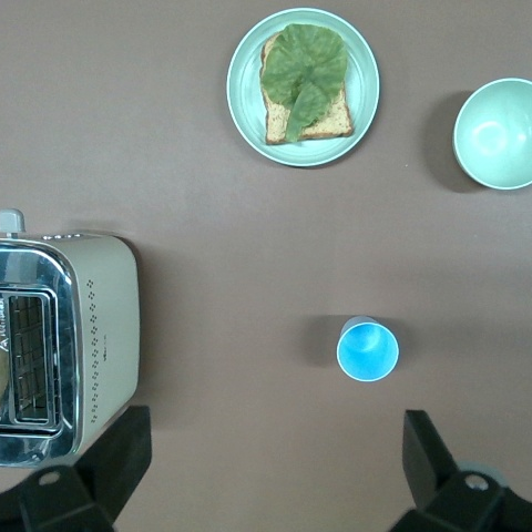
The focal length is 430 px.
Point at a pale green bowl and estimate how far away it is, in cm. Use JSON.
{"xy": [509, 130], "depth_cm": 57.0}
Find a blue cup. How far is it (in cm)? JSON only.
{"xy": [366, 351], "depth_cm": 61.2}
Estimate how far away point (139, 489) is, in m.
0.662
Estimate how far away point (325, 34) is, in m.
0.551
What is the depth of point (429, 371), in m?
0.628
